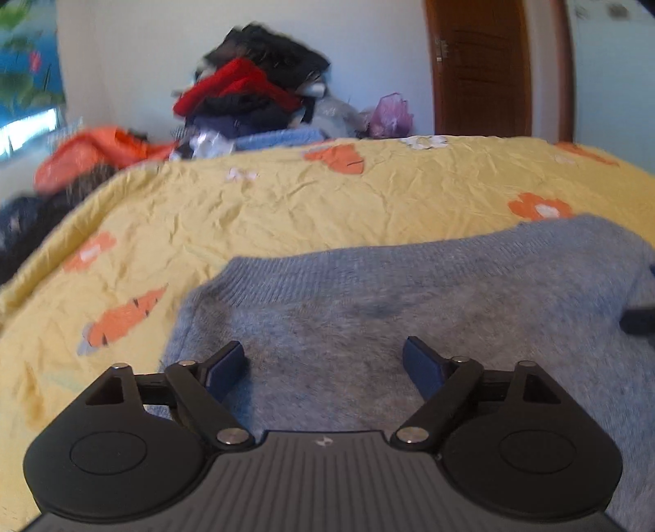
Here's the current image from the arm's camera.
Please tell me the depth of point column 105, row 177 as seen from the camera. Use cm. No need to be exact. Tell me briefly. Its depth is about 54 cm.
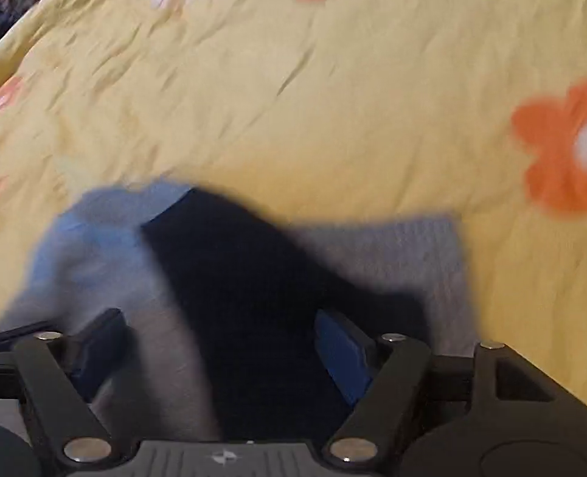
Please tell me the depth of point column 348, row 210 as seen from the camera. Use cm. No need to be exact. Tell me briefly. Its depth is about 20 cm.
